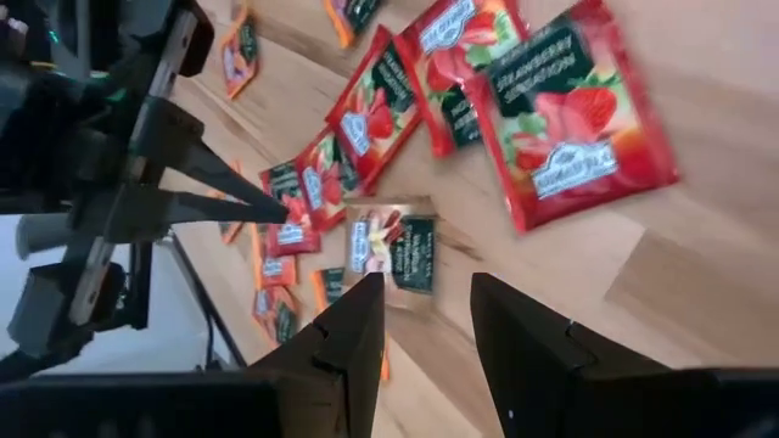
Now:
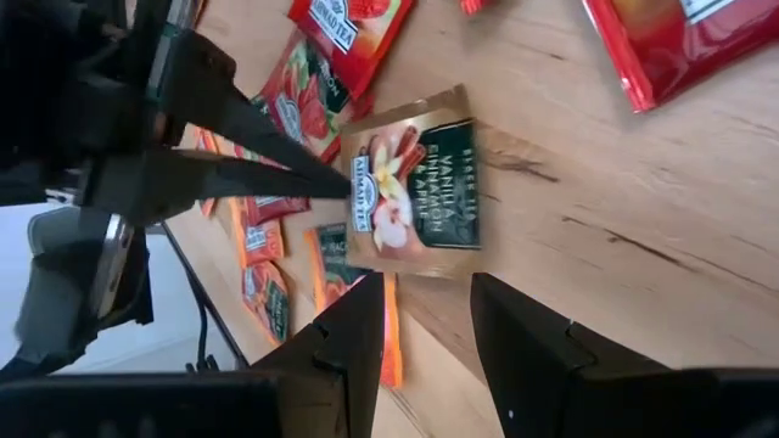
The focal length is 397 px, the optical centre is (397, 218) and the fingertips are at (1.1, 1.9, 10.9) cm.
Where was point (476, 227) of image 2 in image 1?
[431, 281]
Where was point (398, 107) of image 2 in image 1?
[391, 197]
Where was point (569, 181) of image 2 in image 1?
[488, 262]
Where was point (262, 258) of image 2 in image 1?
[276, 283]
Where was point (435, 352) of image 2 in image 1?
[405, 363]
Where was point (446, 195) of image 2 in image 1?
[414, 258]
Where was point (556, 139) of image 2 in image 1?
[482, 237]
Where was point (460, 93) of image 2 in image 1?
[430, 198]
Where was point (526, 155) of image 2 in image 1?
[466, 242]
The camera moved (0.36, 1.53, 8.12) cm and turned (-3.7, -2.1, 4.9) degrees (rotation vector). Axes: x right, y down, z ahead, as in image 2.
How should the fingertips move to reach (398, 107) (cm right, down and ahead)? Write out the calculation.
Same point in image 1: (391, 197)
Lens distortion: small
Without the rotation = (391, 197) rotated by (3.7, 2.1, -4.9) degrees = (403, 171)
Shift in y = 171 − 107 = 64 px
Pixels from centre = 171 − 218 = -47 px
Depth = (focal length × move down − pixels from centre × move ahead) ÷ shift = (397 × 1.53 − (-47) × 8.12) ÷ 64 = (607.41 − (-381.64)) ÷ 64 = 989.05 ÷ 64 = 15.5 cm
Right of the camera = (x − centre x) × depth ÷ focal length = (398 − 397) × 15.5 ÷ 397 = 0.0 cm
Down from the camera = (y − centre y) × depth ÷ focal length = (107 − 218) × 15.5 ÷ 397 = -4.3 cm
Offset = (right, down, depth) − fingertips = (0.0, -4.3, 15.5) − (1.1, 1.9, 10.9) = (-1.1, -6.2, 4.6) cm
If I closed now, would that point be between the fingertips? no
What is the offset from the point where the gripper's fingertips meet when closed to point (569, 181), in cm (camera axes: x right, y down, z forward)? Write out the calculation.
Same point in image 1: (488, 262)
Lens distortion: small
Without the rotation = (488, 262) rotated by (3.7, 2.1, -4.9) degrees = (505, 228)
Shift in x = 505 − 569 = -64 px
Pixels from centre = 505 − 397 = 108 px
Depth = (focal length × move right − pixels from centre × move ahead) ÷ shift = (397 × 0.36 − 108 × 8.12) ÷ (-64) = (142.92 − 876.96) ÷ (-64) = -734.04 ÷ (-64) = 11.5 cm
Right of the camera = (x − centre x) × depth ÷ focal length = (569 − 397) × 11.5 ÷ 397 = 5.0 cm
Down from the camera = (y − centre y) × depth ÷ focal length = (181 − 218) × 11.5 ÷ 397 = -1.1 cm
Offset = (right, down, depth) − fingertips = (5.0, -1.1, 11.5) − (1.1, 1.9, 10.9) = (3.9, -3.0, 0.6) cm
If I closed now, would that point be between the fingertips? no
